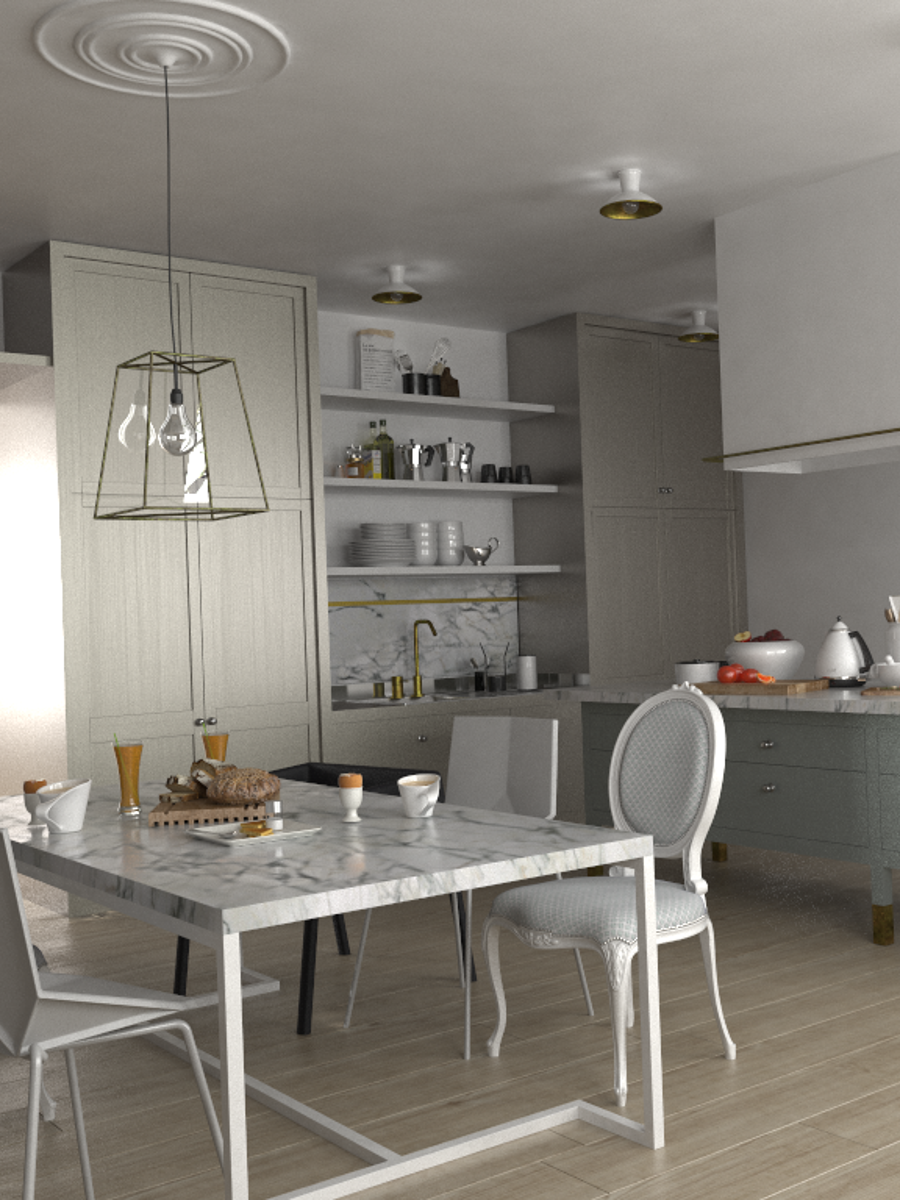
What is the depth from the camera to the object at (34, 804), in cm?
302.1
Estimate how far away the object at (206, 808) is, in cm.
314.4
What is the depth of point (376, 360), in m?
6.138
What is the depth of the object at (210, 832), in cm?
274.8
